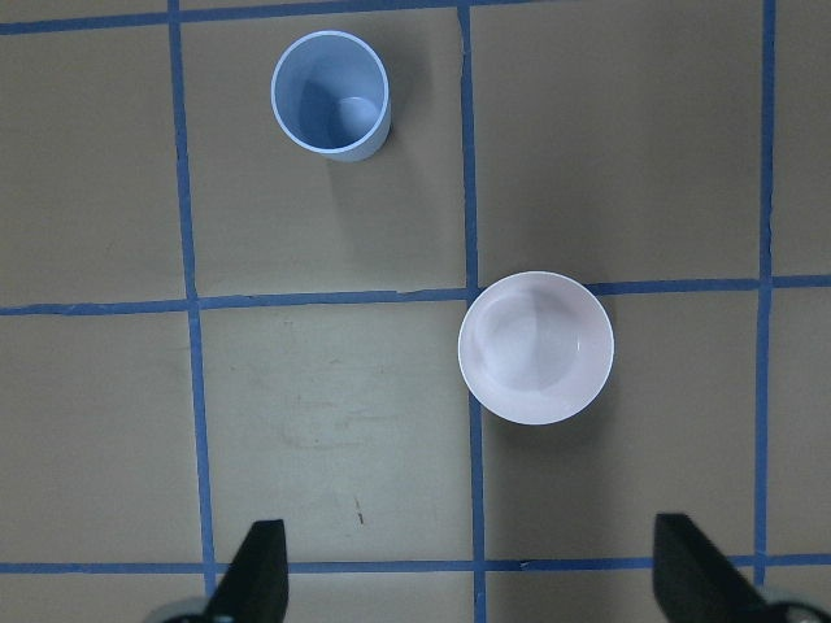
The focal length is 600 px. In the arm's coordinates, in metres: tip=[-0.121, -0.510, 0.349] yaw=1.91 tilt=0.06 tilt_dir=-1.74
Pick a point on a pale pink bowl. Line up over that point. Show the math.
Pale pink bowl: pixel (535, 347)
Spot straight below the gripper: (455, 349)
Error right in the image ≈ 0.066 m
Error up in the image ≈ 0.002 m
Image right, in the arm's axes = (cos(yaw), sin(yaw)) = (cos(1.91), sin(1.91)) = (-0.333, 0.943)
Image up, in the arm's axes = (-sin(yaw), cos(yaw)) = (-0.943, -0.333)
Move = error right * image right + error up * image up = 0.066 * (-0.333, 0.943) + 0.002 * (-0.943, -0.333) = (-0.024, 0.062) m
Target = tip + move = (-0.121, -0.510) + (-0.024, 0.062) = (-0.145, -0.448) m
Length of the move = sqrt((-0.024)^2 + 0.062^2) = 0.066 m
Lined up before the move (within 0.02 m)? 0.066 >= 0.02, so no
